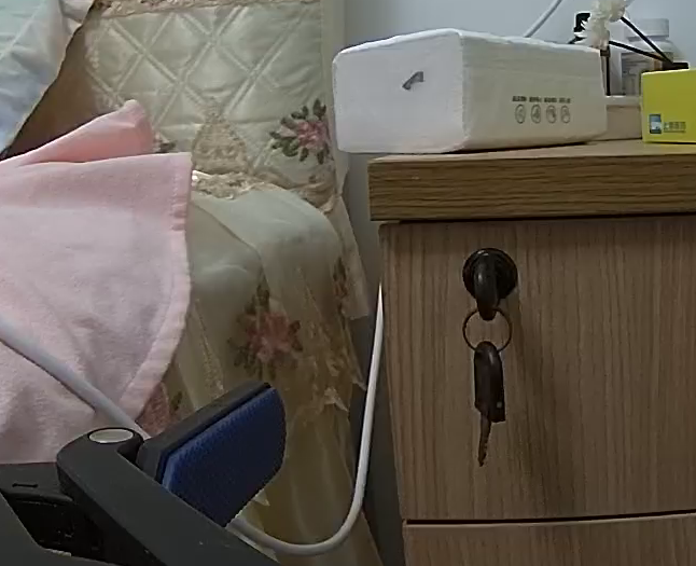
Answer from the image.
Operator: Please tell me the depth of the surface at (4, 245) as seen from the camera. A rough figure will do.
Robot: 31 cm
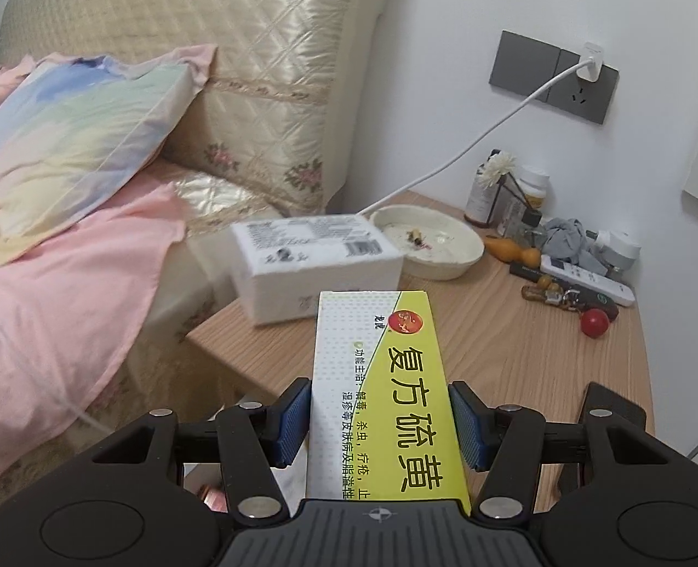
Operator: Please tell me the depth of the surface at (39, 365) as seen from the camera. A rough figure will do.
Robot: 29 cm
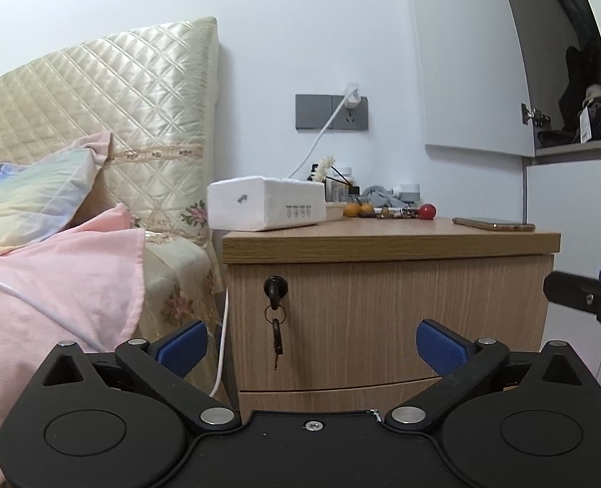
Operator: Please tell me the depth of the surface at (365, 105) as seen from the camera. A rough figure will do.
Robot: 71 cm
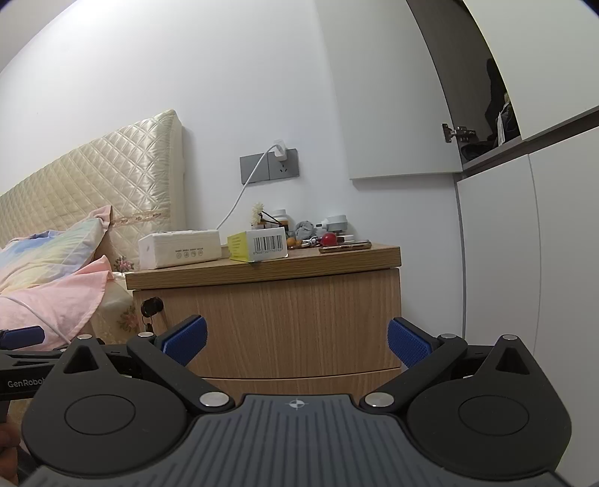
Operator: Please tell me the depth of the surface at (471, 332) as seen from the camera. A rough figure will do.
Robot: 69 cm
